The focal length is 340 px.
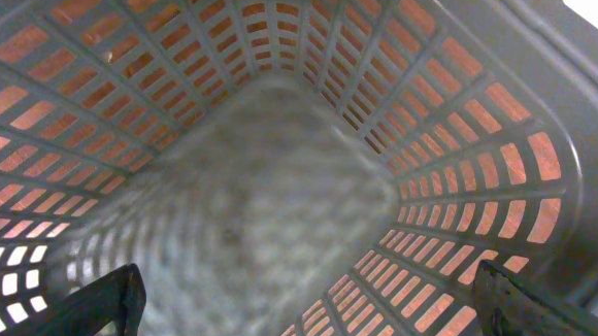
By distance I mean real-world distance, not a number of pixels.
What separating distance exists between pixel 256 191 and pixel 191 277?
0.382 feet

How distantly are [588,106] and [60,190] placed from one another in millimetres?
384

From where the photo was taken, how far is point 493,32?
15.2cm

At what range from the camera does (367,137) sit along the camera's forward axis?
0.36m

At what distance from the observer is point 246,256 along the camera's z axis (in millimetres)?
372

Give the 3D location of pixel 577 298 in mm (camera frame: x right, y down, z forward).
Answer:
(113, 53, 131)

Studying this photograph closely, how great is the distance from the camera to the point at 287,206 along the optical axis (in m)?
0.38

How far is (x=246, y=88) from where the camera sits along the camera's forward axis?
391mm

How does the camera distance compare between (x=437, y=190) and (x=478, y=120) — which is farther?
(x=437, y=190)

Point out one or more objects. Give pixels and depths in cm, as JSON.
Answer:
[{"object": "grey basket", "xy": [444, 131], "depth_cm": 23.9}]

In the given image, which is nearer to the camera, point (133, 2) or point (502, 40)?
point (502, 40)

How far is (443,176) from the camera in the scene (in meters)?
0.28

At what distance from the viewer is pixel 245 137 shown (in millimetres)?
393

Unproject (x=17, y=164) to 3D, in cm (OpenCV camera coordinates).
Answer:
(-20.7, -0.3, 25.2)

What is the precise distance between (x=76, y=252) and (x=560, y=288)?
428 mm

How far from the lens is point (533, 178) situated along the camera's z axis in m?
0.18

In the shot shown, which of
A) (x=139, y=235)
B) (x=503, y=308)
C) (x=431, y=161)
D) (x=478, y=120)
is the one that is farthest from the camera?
(x=139, y=235)

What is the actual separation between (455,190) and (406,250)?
0.07 metres
